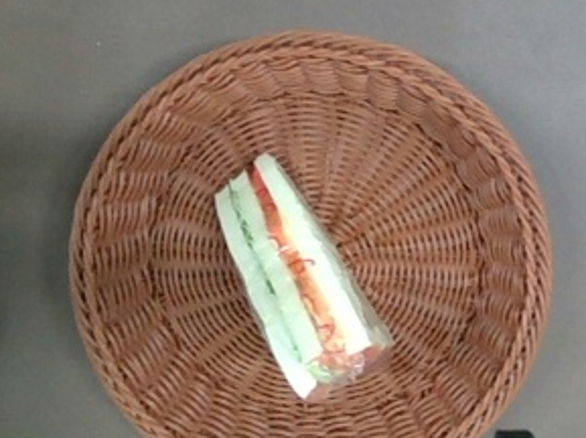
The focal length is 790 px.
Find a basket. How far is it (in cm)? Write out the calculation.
Pixel: (132, 286)
Edge pixels: (69, 267), (550, 267)
Size in the image = 550 - 69 = 481 px
Physical size: about 29.5 cm
Distance from the camera = focal length * physical size / size in the image = 790 * 29.5 / 481 = 48.5 cm
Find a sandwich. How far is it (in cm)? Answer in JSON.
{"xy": [299, 278], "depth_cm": 43.9}
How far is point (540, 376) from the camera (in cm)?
54.9
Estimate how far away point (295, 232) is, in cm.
45.7
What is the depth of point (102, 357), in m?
0.491
